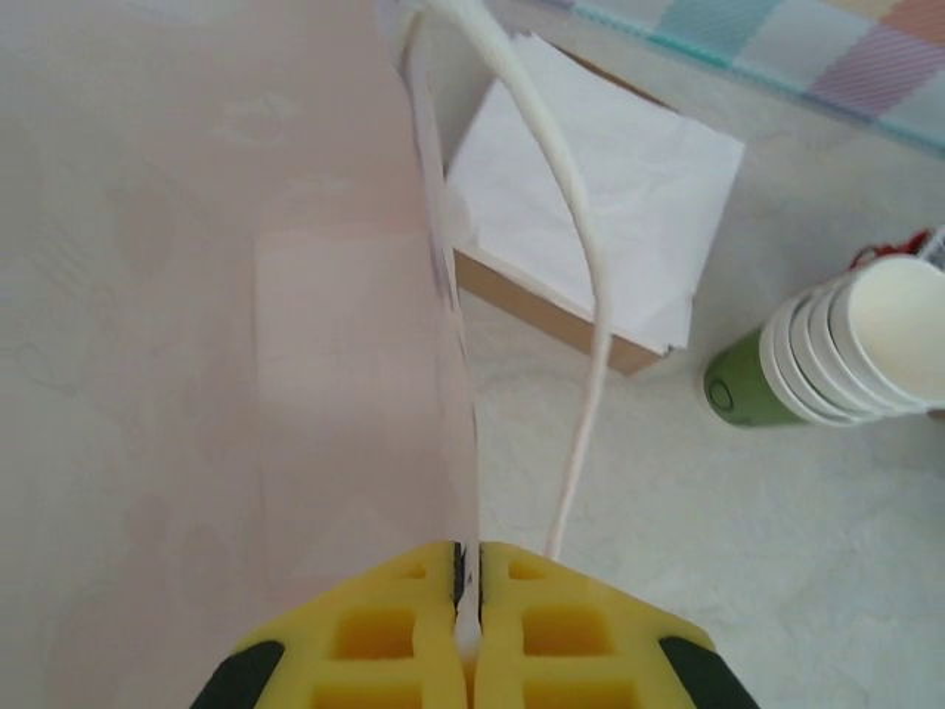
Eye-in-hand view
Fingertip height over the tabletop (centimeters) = 32.9
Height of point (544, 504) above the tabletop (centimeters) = 0.0
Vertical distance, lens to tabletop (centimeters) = 42.6
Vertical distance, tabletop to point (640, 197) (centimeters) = 6.4
